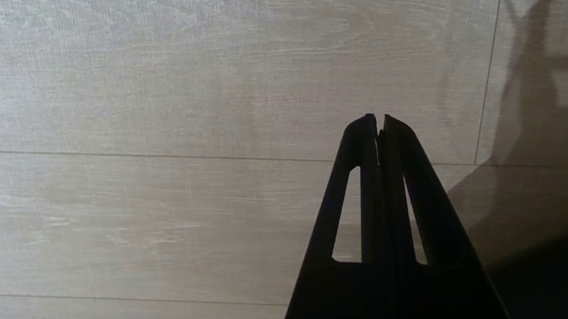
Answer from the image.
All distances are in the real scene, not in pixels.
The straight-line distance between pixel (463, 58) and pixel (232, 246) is 0.325 metres.
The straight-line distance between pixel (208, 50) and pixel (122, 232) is 0.242 metres.
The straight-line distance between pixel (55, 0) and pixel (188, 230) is 0.266 metres.
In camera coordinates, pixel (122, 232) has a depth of 0.536 metres.
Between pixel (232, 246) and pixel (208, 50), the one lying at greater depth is pixel (232, 246).
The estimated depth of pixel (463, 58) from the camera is 0.401 metres.
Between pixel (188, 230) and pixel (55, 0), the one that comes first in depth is pixel (55, 0).
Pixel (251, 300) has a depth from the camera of 0.555 metres.
